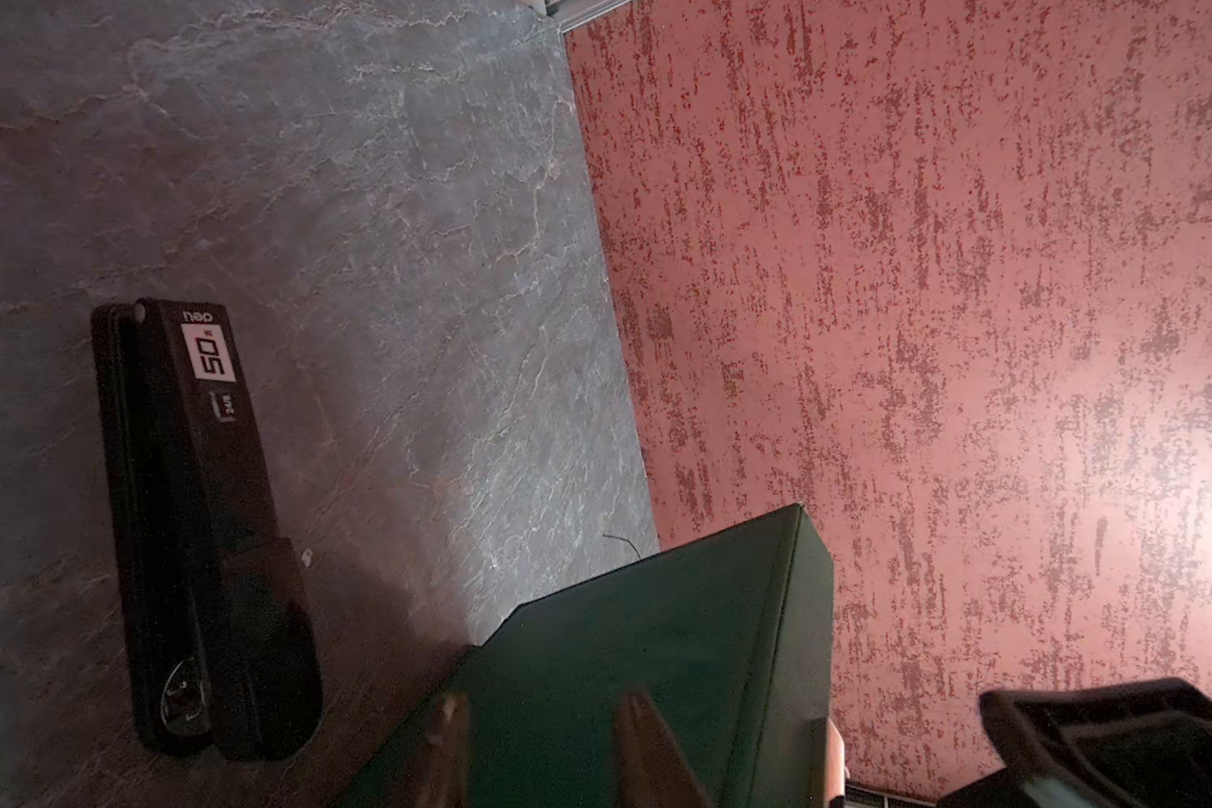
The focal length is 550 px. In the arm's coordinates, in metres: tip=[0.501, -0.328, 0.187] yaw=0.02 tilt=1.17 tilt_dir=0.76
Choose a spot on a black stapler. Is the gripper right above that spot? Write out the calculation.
Black stapler: pixel (218, 629)
Going straight down, the gripper lands at: (90, 629)
Offset right in the picture: about 0.015 m
Offset up in the picture: about 0.002 m
Picture right, in the arm's axes = (cos(yaw), sin(yaw)) = (cos(0.02), sin(0.02)) = (1.000, 0.020)
Picture up, in the arm's axes = (-sin(yaw), cos(yaw)) = (-0.020, 1.000)
Move = offset right * picture right + offset up * picture up = 0.015 * (1.000, 0.020) + 0.002 * (-0.020, 1.000) = (0.015, 0.002) m
Goal = tip + move = (0.501, -0.328) + (0.015, 0.002) = (0.516, -0.326) m
Distance to move = sqrt(0.015^2 + 0.002^2) = 0.015 m
Lined up (within 0.02 m)? 0.015 < 0.02, so yes
